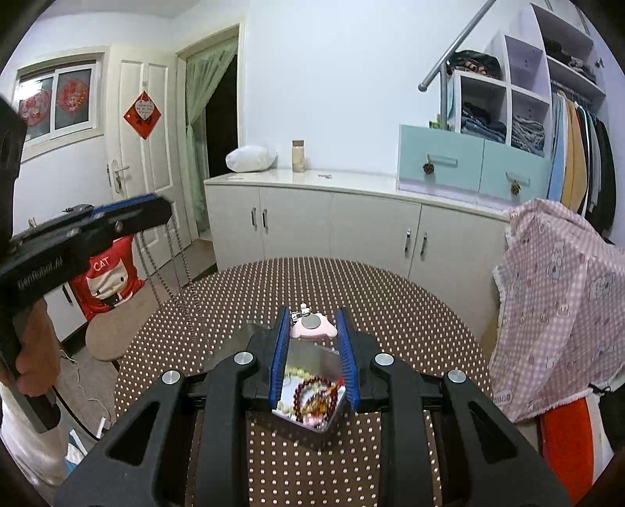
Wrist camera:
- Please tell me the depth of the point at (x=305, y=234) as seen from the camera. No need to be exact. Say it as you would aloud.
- One thousand one hundred twenty-one millimetres.
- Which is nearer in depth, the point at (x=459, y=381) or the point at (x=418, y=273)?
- The point at (x=459, y=381).
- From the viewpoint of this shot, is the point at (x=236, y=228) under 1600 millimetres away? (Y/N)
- Y.
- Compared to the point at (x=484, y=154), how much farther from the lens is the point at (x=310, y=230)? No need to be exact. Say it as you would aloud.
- Three hundred sixty-nine millimetres.
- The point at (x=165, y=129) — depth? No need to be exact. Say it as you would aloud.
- One thousand five hundred seventy-eight millimetres.
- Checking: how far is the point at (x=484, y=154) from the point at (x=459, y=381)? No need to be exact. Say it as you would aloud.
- One thousand forty-one millimetres.
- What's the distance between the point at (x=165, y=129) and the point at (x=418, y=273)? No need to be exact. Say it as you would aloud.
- Two thousand one hundred fifty-seven millimetres.
